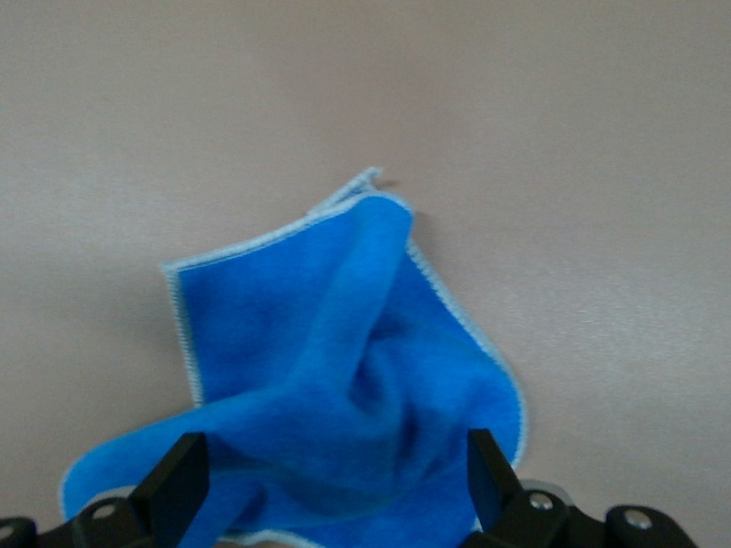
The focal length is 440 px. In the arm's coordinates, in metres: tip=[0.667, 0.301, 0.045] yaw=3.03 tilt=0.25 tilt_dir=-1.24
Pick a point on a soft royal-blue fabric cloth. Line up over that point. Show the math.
Soft royal-blue fabric cloth: at (340, 371)
Where the gripper would land: (339, 436)
Error right in the picture ≈ 0.002 m
Error up in the picture ≈ 0.024 m
Picture right, in the arm's axes = (cos(yaw), sin(yaw)) = (cos(3.03), sin(3.03)) = (-0.994, 0.111)
Picture up, in the arm's axes = (-sin(yaw), cos(yaw)) = (-0.111, -0.994)
Move = error right × picture right + error up × picture up = 0.002 × (-0.994, 0.111) + 0.024 × (-0.111, -0.994) = (-0.005, -0.024) m
Goal = tip + move = (0.667, 0.301) + (-0.005, -0.024) = (0.662, 0.277) m
Length of the move = √((-0.005)² + (-0.024)²) = 0.025 m
Lined up before moving (within 0.02 m)? 0.025 ≥ 0.02, so no
